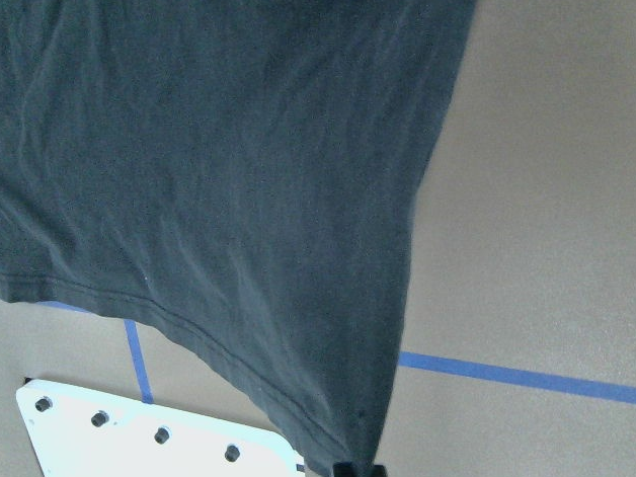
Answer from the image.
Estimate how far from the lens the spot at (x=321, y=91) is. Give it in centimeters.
Somewhere near 22.7 centimeters.
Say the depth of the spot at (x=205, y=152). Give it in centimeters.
It's roughly 26.2 centimeters from the lens.
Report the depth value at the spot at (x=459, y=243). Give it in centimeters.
23.8 centimeters, roughly.
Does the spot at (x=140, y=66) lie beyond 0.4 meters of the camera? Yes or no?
no
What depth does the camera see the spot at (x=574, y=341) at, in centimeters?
Somewhere near 23.6 centimeters.
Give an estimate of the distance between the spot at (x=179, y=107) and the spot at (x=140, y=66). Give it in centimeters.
Somewhere around 3.2 centimeters.
